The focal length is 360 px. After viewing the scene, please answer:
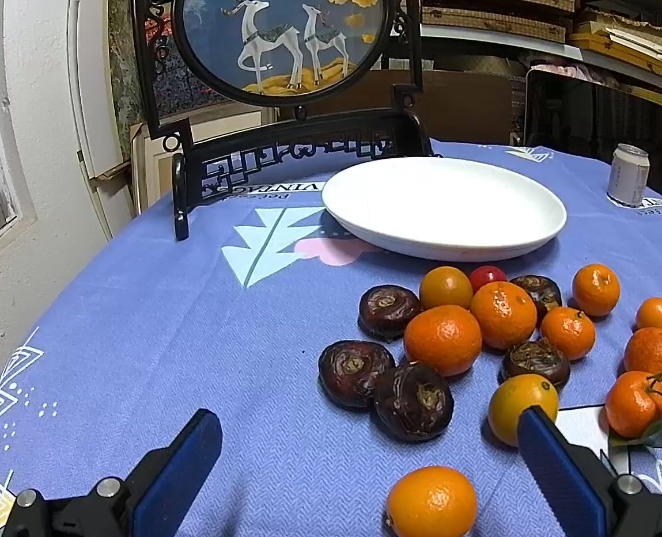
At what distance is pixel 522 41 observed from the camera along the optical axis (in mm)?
933

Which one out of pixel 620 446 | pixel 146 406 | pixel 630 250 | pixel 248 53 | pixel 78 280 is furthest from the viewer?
pixel 248 53

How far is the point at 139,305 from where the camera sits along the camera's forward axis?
289 mm

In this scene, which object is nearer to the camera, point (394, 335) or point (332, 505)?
point (332, 505)

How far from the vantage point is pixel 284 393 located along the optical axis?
196 millimetres

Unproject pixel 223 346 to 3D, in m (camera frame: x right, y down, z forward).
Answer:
(-0.076, 0.052, 0.234)

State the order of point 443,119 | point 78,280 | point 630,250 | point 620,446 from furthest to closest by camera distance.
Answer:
point 443,119 → point 78,280 → point 630,250 → point 620,446

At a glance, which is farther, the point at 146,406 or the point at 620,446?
the point at 146,406

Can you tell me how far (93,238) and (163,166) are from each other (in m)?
0.401

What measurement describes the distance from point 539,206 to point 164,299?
395 mm

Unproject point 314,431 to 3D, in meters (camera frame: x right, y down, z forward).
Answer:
(-0.010, 0.085, 0.172)

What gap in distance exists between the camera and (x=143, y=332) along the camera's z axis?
0.257m

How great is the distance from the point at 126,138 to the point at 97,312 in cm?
131.8

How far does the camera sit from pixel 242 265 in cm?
32.3

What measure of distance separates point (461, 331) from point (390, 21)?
1.564ft

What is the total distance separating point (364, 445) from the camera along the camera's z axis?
0.162m

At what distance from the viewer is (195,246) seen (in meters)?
0.373

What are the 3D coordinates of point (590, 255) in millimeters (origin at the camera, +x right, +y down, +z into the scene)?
(262, -21, 292)

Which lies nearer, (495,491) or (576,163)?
(495,491)

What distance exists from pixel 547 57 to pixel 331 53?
1.068 meters

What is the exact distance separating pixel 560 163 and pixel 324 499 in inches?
26.54

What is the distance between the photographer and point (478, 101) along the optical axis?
105.8 centimetres

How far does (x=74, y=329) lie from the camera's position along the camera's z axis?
270 mm
